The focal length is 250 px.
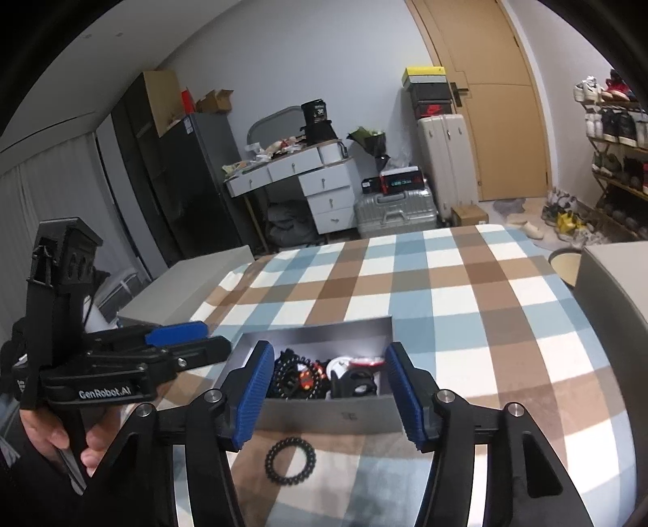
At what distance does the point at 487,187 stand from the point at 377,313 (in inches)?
78.15

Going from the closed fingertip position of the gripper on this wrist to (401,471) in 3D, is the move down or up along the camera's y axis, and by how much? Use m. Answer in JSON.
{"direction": "down", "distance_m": 0.119}

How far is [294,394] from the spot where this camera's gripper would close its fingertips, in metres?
0.131

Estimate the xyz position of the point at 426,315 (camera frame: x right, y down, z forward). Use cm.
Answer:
(12.6, 4.4, 31.1)

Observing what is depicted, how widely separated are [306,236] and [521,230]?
1508 mm

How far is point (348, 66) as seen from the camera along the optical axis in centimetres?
140.9

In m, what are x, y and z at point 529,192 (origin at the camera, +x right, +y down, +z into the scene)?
(1.717, -0.768, 1.543)

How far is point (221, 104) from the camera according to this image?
1665 mm

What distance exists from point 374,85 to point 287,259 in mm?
1731

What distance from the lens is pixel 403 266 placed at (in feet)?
1.432

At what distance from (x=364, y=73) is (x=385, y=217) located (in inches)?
48.89

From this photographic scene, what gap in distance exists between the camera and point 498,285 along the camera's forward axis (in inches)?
12.03

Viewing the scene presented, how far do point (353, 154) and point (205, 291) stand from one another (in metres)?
1.672

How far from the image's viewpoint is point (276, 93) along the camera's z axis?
5.375 feet

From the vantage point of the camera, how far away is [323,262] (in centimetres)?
54.3

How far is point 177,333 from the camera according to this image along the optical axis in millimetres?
185

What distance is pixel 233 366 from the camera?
255 millimetres

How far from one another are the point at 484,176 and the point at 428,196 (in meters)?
0.911

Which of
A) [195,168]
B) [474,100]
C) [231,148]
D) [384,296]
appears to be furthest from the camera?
[231,148]

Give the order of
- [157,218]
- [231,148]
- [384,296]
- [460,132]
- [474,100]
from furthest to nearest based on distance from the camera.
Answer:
1. [157,218]
2. [231,148]
3. [474,100]
4. [460,132]
5. [384,296]

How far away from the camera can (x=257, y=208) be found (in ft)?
6.686

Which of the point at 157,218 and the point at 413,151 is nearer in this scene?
the point at 413,151

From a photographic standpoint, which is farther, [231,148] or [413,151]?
[231,148]

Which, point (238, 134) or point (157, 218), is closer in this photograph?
point (238, 134)

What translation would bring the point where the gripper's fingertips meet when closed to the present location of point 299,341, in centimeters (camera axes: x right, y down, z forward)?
(-3.6, 3.1, 14.6)

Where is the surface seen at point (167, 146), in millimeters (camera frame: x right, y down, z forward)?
(-1436, -1191, 1612)

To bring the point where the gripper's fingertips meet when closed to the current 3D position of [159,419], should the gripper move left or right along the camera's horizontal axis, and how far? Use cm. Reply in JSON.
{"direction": "left", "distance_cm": 6.1}
